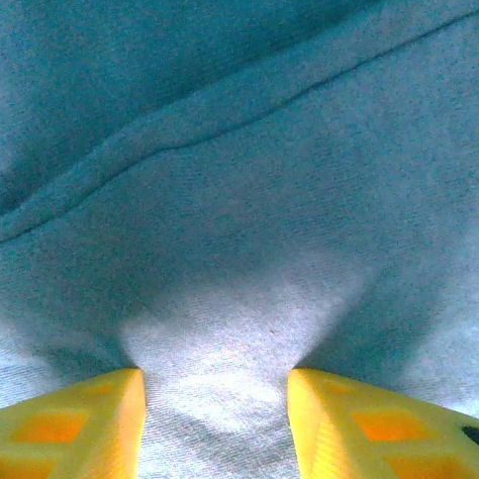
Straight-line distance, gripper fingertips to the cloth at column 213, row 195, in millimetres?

Estimated at 49 millimetres.

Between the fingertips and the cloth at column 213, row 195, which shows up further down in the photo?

The fingertips are further down in the photo.

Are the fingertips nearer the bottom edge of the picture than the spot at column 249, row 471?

No.

